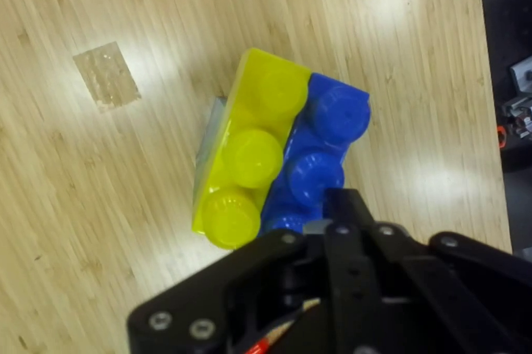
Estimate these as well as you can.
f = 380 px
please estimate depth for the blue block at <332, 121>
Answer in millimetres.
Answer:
Around 169 mm
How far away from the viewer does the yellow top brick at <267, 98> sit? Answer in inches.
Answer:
Around 6.6 in
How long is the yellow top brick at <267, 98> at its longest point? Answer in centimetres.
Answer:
Around 8.7 cm
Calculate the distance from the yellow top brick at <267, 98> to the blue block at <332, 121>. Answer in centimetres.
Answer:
Around 3.0 cm
